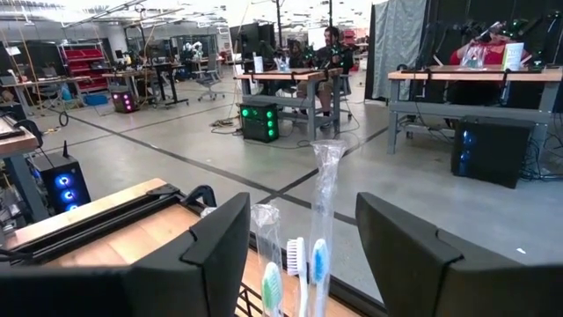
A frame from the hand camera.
how far to the toothbrush near x=296, y=243 from the fingertips
Use cm.
=> 15.6
